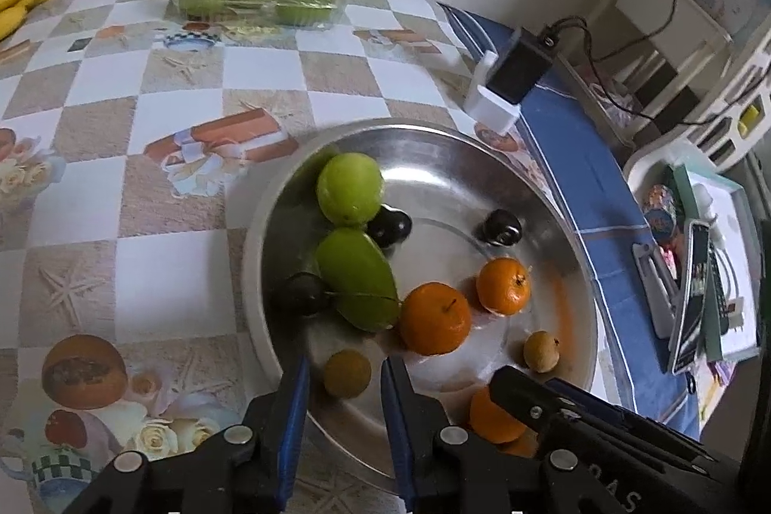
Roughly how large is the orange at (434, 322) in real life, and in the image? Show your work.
Actual size ≈ 3.8 cm
Endpoints: (434, 282), (434, 354)
Apparent size = 354 − 282 = 72 px
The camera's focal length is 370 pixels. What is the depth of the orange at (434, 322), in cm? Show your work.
Distance = focal length × actual size / apparent size = 370 × 3.8 / 72 = 19.5 cm
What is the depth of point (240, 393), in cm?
17.0
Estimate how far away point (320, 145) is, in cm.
20.3
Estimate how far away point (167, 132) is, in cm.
21.7
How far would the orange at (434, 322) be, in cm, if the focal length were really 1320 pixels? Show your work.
Distance = focal length × actual size / apparent size = 1320 × 3.8 / 72 = 69.7 cm
